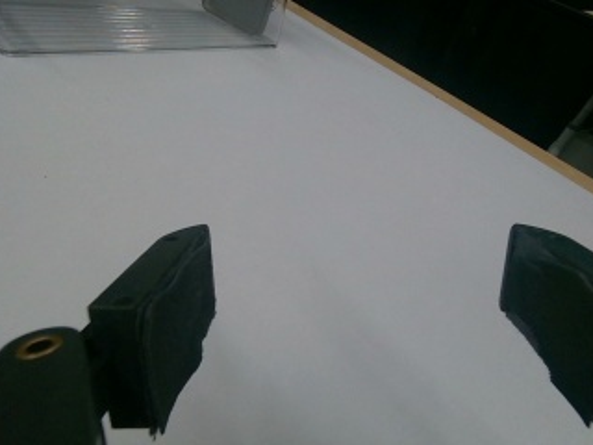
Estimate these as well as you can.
1. Does pixel column 543, row 325 sit beyond the 40mm mark from the camera?
yes
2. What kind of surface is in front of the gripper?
It is a plain white tabletop with a light brown edge.
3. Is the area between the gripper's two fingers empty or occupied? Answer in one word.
Empty
4. From the camera's point of view, is the tray at column 117, row 28 more than 730mm away?
no
5. Depth comparison between pixel column 232, row 165 and pixel column 560, row 110: which is farther?
Pixel column 560, row 110 is deeper.
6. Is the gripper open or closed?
The gripper is open.
